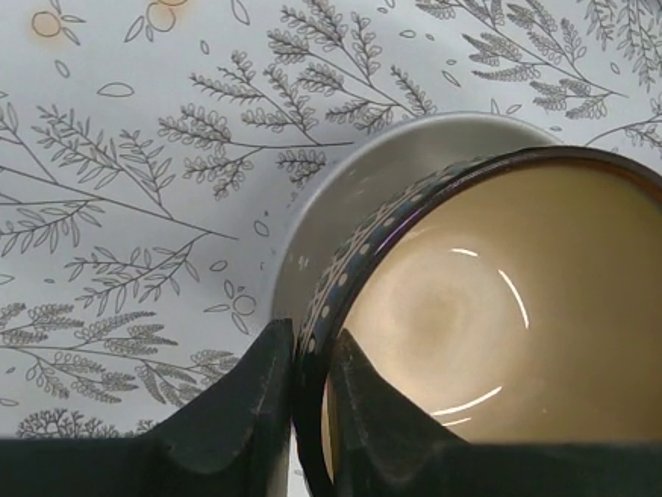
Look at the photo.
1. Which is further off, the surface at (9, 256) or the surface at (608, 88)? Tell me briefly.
The surface at (608, 88) is deeper.
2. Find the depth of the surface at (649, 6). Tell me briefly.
Its depth is about 250 millimetres.
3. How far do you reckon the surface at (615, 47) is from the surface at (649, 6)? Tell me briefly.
~22 millimetres
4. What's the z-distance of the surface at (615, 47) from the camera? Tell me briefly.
Maybe 248 millimetres.
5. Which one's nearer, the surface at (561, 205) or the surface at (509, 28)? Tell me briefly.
The surface at (561, 205) is in front.
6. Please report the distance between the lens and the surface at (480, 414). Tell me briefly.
The camera is 190 millimetres from the surface at (480, 414).
